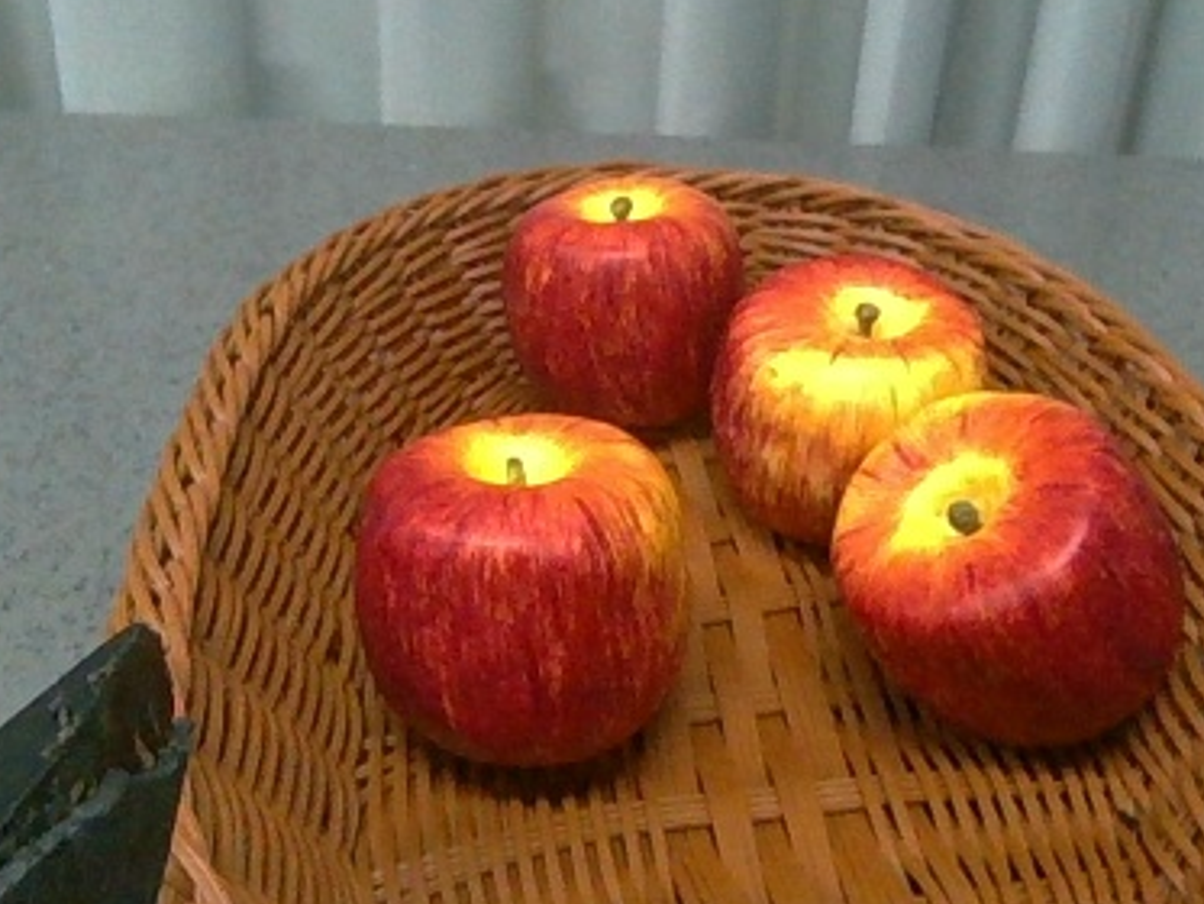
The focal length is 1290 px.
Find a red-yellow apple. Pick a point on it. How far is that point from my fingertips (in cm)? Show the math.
Where the fingertips would meet: at (683, 639), depth ≈ 10.2 cm
Red-yellow apple: at (847, 340), depth ≈ 31.2 cm
Forward = object depth - fingertip depth = 31.2 - 10.2 = 21.0 cm
Right of the fingertips ≈ 5.8 cm
Down from the fingertips ≈ -2.8 cm
Distance = √(forward² + right² + down²) = √(21.0² + 5.8² + (-2.8)²) = 22.0 cm
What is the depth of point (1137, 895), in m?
0.244
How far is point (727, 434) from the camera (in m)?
0.328
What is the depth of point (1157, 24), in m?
0.659
